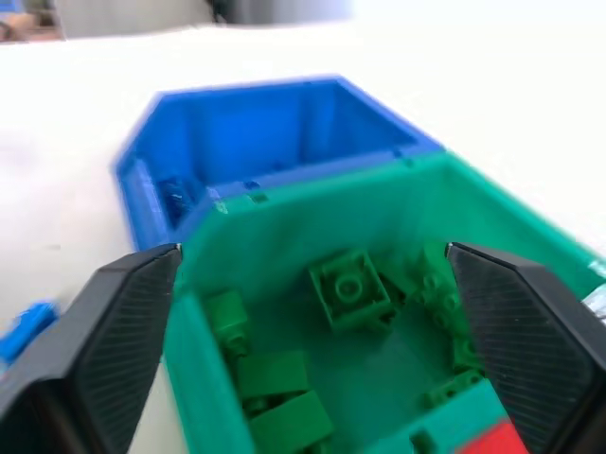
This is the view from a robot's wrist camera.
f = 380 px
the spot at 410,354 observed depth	0.193 metres
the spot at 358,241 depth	0.218 metres
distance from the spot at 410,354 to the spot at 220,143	0.188 metres
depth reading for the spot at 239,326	0.171 metres
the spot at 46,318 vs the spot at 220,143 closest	the spot at 46,318
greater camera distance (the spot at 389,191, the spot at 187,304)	the spot at 389,191
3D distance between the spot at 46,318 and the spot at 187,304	0.084 metres
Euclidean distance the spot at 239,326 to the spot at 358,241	0.086 metres
